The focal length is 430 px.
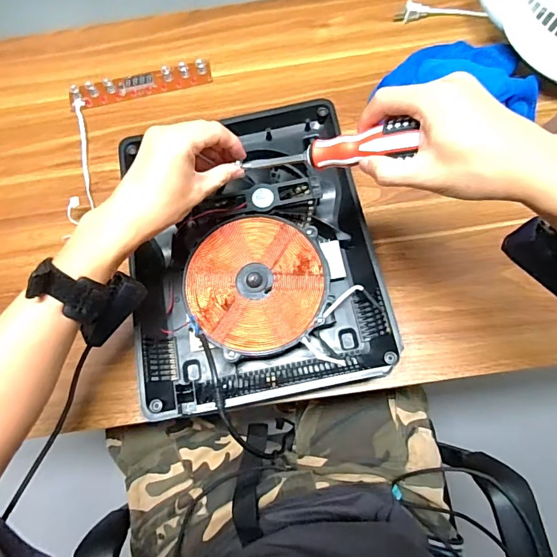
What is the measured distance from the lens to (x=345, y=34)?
638 millimetres

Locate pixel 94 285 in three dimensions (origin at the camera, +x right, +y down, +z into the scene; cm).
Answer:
(-15.3, 0.6, 35.9)

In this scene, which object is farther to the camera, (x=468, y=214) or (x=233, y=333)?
(x=468, y=214)

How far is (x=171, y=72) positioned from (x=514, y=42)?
469mm

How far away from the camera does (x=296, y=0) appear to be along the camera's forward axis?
68.0cm

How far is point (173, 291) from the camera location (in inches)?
20.31

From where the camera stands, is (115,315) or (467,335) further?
(467,335)

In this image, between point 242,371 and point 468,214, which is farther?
point 468,214

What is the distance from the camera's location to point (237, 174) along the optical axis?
423 mm

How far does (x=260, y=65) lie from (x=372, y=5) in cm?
19.3

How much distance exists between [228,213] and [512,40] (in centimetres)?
44.2

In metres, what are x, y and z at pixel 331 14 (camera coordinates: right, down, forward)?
(0.080, -0.400, 0.656)

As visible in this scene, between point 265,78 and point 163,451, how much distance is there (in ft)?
1.823

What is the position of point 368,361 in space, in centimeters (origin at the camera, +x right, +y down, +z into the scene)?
(9.7, 8.9, 46.4)

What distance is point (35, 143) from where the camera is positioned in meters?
0.618

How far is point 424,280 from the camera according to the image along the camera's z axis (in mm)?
510

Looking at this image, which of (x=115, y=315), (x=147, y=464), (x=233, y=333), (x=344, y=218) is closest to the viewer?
(x=115, y=315)

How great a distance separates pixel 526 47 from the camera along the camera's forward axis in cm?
56.3

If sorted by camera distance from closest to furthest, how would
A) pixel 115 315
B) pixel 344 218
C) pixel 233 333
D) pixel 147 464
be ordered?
pixel 115 315, pixel 233 333, pixel 344 218, pixel 147 464

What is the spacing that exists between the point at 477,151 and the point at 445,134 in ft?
0.080

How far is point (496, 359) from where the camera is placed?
1.611ft

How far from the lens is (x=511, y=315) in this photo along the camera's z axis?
49.5cm

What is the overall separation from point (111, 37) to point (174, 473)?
670 mm
